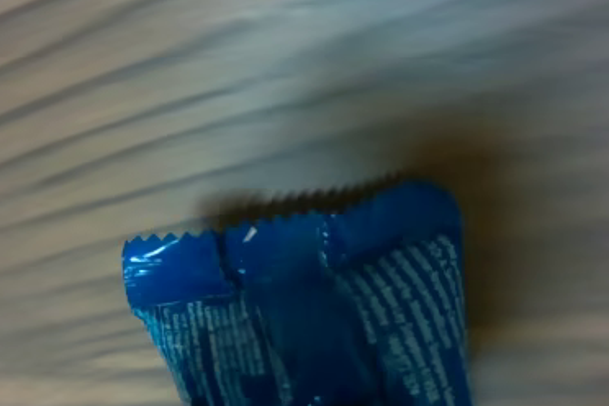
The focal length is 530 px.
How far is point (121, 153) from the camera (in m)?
0.115
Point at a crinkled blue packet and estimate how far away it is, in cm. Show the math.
Pixel: (298, 310)
Edges: (176, 381), (465, 359)
Size in pixels = sqrt((465 - 176)**2 + (381 - 359)**2) = 290 px
Actual size ~ 5.2 cm
Distance = focal length * actual size / size in pixels = 530 * 5.2 / 290 = 9.5 cm
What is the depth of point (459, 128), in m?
0.100
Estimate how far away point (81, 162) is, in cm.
11.7
